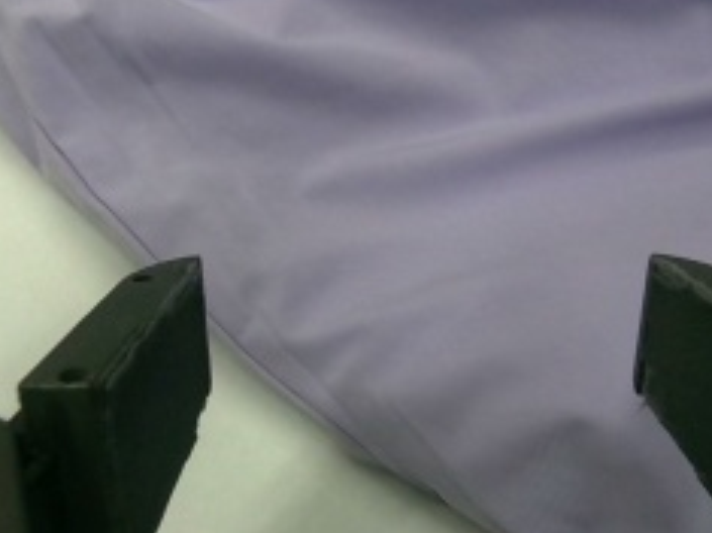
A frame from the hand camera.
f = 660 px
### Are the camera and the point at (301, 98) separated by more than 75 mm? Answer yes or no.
Yes

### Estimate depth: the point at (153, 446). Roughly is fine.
That's 76 mm.

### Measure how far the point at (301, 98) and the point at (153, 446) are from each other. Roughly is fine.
Close to 128 mm.

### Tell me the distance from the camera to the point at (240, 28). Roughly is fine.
Looks like 185 mm.

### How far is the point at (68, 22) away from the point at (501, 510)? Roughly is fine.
roughly 162 mm

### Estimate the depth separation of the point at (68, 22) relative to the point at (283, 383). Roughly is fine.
Something like 24 mm.

